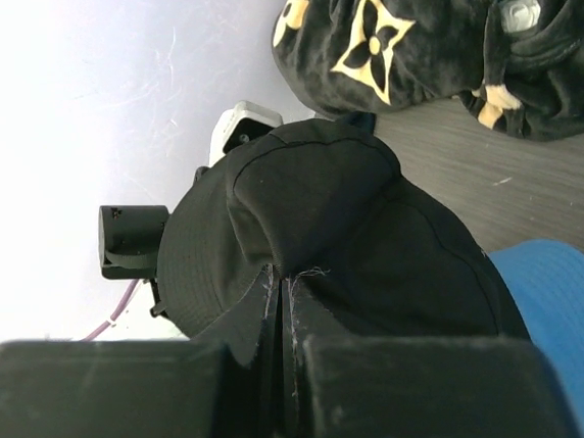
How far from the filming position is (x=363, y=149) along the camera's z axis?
6.77 inches

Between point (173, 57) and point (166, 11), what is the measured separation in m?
0.07

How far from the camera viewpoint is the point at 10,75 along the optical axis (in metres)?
0.60

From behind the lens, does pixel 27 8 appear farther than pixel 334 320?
Yes

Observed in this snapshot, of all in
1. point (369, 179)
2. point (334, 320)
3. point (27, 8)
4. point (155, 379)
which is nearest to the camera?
point (155, 379)

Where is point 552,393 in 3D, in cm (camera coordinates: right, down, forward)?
(2.1, 1.4, 3.2)

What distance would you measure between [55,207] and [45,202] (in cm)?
1.8

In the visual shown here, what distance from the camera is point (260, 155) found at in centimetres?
16.6

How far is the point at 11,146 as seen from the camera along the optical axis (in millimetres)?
634

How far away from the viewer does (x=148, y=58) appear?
69.4 cm

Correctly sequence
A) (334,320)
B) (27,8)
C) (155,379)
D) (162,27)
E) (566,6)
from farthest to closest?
1. (162,27)
2. (27,8)
3. (566,6)
4. (334,320)
5. (155,379)

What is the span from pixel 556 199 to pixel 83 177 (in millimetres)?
722

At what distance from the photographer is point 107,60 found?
0.66 meters

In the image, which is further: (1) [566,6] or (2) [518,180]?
(2) [518,180]

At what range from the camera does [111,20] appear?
64.4 centimetres

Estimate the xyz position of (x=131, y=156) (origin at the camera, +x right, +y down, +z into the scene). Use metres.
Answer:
(-0.298, -0.115, 0.739)

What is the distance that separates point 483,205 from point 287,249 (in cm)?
46.1

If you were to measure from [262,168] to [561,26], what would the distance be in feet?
1.36

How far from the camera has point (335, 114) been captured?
0.70 metres

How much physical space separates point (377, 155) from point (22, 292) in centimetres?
79.4

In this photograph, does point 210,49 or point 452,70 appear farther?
point 210,49

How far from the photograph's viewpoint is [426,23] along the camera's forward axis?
19.74 inches

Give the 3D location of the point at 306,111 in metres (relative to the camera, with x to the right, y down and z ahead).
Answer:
(0.033, -0.238, 0.896)
